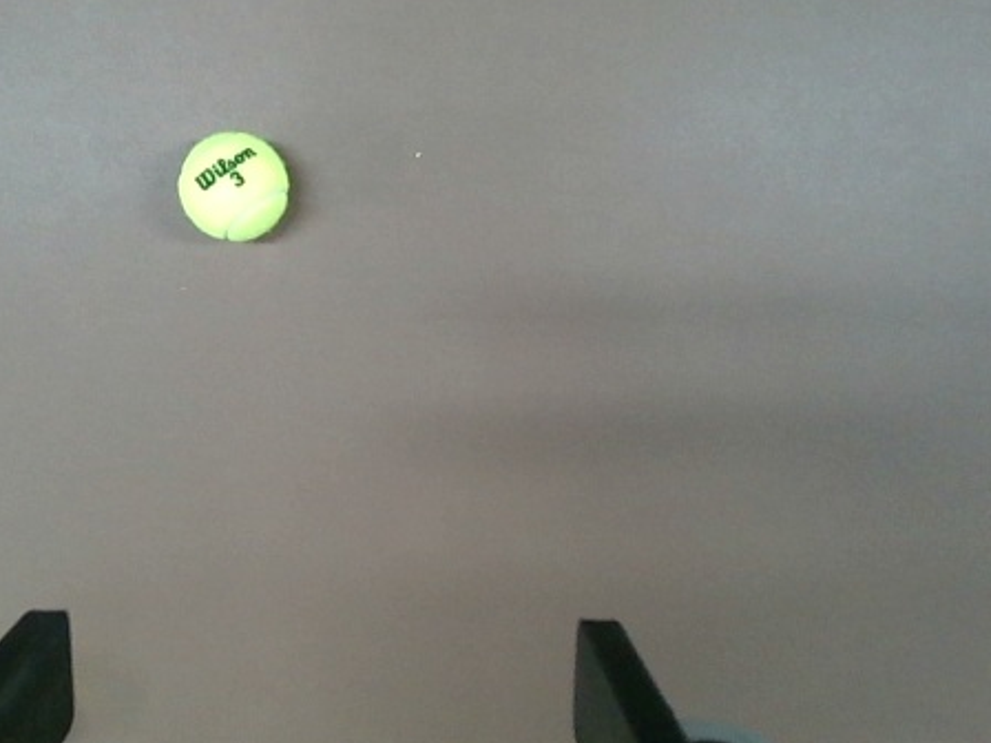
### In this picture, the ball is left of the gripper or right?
left

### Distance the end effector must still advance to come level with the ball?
36.9 cm

